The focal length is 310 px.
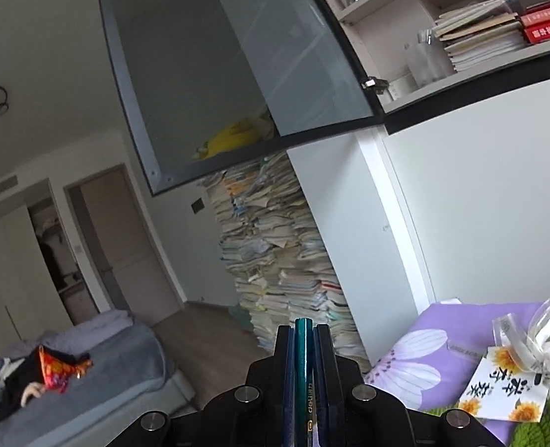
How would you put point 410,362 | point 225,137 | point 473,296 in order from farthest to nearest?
point 473,296 > point 225,137 > point 410,362

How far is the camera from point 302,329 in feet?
0.364

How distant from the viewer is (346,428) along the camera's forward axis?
6.4cm

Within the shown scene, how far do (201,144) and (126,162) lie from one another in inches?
150.12

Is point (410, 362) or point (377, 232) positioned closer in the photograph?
point (410, 362)

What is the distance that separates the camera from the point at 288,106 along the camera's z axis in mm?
529

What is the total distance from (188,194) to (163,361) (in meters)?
1.564

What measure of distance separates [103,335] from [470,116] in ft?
6.864

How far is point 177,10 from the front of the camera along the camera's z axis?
17.59 inches

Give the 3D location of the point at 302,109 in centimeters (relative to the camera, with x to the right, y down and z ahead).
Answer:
(4.8, -21.4, 54.3)

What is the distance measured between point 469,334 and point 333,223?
0.479 meters

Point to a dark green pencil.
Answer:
(304,421)

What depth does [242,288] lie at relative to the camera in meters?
1.611

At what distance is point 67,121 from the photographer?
281.7 cm

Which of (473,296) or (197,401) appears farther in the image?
(197,401)

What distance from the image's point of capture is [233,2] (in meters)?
0.512

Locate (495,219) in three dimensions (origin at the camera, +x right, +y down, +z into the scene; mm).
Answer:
(437, -18, 498)

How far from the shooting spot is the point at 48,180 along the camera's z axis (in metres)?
3.119

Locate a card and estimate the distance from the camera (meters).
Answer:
[503, 377], 0.206 meters
